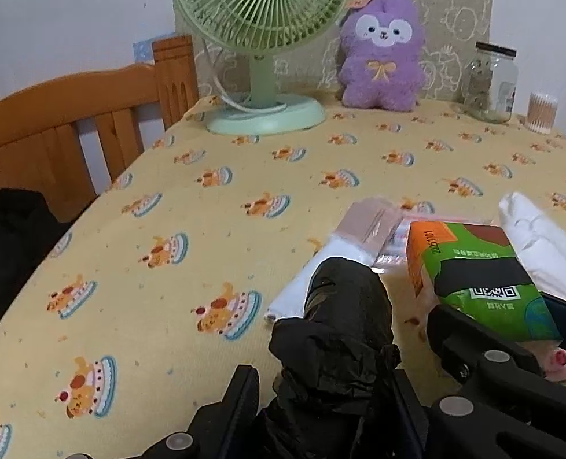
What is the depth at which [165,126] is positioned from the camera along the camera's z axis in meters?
0.658

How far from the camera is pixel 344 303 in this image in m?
0.109

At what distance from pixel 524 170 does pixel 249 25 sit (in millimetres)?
345

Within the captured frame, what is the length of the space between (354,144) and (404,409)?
1.162 feet

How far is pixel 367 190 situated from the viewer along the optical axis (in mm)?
298

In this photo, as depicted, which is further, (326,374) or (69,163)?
(69,163)

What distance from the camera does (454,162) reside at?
1.157 ft

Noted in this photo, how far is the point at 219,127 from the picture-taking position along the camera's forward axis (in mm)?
467

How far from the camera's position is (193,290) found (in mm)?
207

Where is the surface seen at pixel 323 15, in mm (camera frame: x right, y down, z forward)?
(41, -265, 380)

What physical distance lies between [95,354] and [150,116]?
60.9 cm

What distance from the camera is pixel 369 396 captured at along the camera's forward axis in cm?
8.2

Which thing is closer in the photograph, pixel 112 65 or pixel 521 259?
pixel 521 259

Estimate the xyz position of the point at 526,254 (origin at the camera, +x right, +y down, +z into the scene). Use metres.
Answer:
(0.126, 0.009, 0.154)

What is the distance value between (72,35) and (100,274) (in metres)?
0.648

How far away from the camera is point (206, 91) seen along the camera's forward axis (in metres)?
0.654

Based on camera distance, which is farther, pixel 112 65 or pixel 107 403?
pixel 112 65

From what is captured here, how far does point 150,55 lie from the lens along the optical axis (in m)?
0.599

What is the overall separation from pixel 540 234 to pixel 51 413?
28.0 cm

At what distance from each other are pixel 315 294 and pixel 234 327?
0.077 metres

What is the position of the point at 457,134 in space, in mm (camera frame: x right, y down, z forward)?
(234, -139, 438)

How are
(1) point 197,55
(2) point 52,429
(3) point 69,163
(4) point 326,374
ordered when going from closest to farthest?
(4) point 326,374 → (2) point 52,429 → (1) point 197,55 → (3) point 69,163

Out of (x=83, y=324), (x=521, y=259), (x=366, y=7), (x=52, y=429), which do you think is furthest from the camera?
(x=366, y=7)
